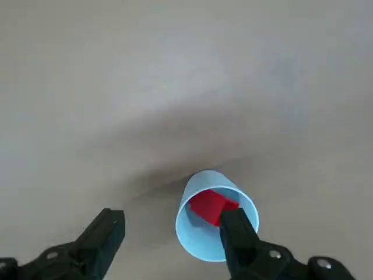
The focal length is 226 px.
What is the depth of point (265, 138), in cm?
27.8
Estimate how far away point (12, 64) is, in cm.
25.1
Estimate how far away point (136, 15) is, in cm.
24.8
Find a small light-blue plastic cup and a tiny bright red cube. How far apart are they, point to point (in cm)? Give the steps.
Small light-blue plastic cup: pixel (201, 243), depth ≈ 23.0 cm
Tiny bright red cube: pixel (210, 206), depth ≈ 23.4 cm
Offset across the image ≈ 3.9 cm
Depth offset = 23.4 − 23.0 = 0.4 cm
Total distance = √(offset across the image² + depth offset²) = √(3.9² + 0.4²) = 3.9 cm
